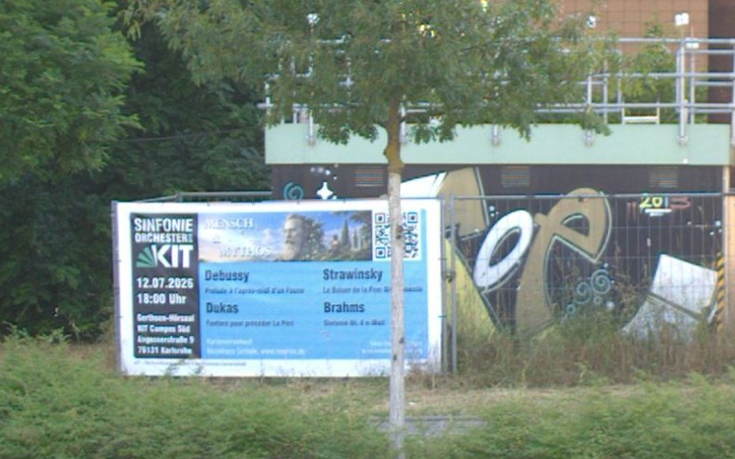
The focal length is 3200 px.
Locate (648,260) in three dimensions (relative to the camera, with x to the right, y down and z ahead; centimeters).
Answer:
(285, 31, 3233)

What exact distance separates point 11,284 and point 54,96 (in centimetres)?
637

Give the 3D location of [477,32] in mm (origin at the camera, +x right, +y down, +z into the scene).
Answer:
(735, -1313, 21471)

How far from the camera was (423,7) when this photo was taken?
21332 mm

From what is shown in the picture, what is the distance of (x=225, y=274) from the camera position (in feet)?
105

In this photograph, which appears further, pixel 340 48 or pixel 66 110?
pixel 66 110

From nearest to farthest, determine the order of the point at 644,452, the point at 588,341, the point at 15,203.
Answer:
the point at 644,452 < the point at 588,341 < the point at 15,203

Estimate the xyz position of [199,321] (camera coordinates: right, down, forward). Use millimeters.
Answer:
(-1702, 923, 32289)

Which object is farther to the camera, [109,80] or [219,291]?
[109,80]

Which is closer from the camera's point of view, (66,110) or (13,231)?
(66,110)

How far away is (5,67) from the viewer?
34.3 m

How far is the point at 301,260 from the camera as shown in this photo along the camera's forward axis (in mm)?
31926

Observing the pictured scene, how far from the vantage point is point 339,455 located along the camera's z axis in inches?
865

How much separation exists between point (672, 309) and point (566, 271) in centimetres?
127

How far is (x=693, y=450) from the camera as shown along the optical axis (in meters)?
21.2

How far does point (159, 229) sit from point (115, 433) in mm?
10013

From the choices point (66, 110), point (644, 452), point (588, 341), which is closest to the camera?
point (644, 452)

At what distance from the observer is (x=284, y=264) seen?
3197 centimetres

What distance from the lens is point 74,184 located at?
40674 millimetres

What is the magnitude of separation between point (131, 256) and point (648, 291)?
394 inches

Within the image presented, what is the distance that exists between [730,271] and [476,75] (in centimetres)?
1131

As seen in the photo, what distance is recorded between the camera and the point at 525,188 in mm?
32501

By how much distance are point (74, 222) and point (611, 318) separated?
10.2 metres
